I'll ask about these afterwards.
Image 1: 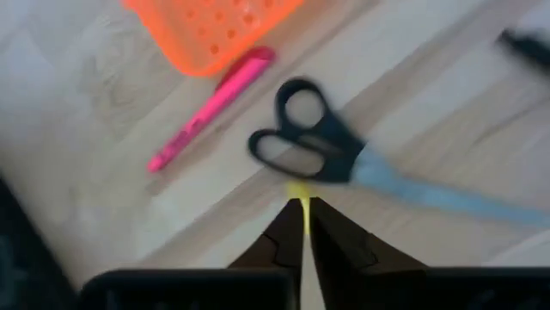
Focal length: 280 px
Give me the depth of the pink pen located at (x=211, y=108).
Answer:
approximately 23 cm
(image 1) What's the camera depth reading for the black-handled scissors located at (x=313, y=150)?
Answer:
approximately 21 cm
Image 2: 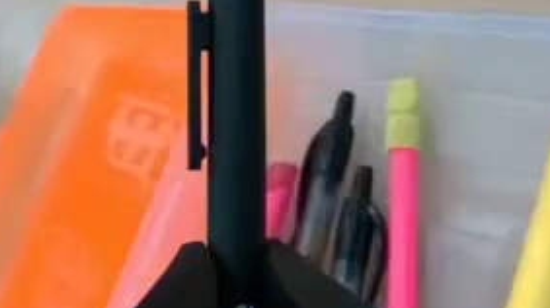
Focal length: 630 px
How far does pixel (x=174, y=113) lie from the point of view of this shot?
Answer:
approximately 27 cm
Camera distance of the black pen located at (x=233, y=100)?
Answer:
approximately 10 cm
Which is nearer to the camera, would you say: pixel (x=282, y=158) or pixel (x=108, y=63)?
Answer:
pixel (x=282, y=158)
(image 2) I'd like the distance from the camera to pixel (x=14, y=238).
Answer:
approximately 30 cm
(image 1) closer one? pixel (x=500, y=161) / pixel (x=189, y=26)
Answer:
pixel (x=500, y=161)
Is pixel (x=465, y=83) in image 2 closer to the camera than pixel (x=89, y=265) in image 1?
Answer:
yes
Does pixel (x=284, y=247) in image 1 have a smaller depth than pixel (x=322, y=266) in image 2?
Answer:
yes
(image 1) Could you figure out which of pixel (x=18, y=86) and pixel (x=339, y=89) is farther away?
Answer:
pixel (x=18, y=86)
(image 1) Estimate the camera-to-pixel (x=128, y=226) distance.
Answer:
approximately 27 cm
